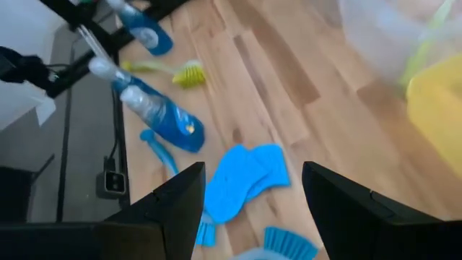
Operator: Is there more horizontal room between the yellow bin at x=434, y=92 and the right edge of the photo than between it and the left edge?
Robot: No.
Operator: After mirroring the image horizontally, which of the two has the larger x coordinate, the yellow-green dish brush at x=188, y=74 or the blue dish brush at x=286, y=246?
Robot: The yellow-green dish brush.
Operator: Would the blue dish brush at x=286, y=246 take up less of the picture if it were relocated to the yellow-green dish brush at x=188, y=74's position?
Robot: Yes.
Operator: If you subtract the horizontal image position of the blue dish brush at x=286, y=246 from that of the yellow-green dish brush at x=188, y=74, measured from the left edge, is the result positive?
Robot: No.
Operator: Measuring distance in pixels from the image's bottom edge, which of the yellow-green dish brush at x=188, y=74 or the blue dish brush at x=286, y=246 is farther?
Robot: The yellow-green dish brush.
